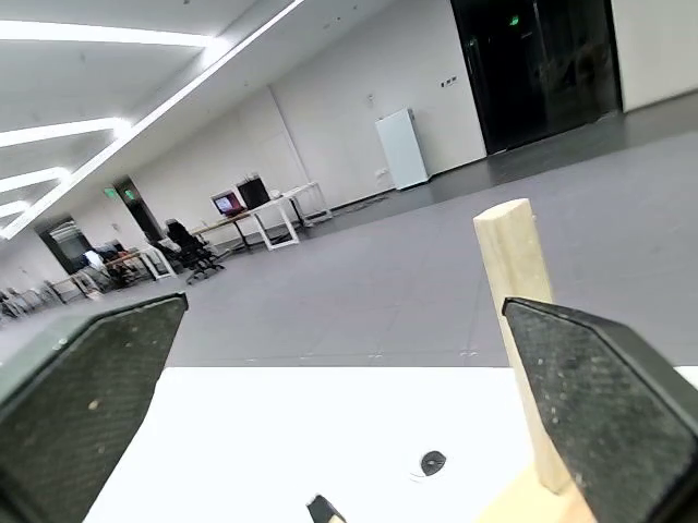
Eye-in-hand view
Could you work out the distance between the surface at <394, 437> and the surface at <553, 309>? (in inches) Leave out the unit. 12.9
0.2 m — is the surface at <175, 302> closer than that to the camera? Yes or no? yes
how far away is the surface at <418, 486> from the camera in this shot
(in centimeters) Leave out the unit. 30.4
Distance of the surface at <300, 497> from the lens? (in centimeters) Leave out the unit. 34.2
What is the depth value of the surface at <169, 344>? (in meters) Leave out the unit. 0.090
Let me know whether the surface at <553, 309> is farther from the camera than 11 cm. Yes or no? no
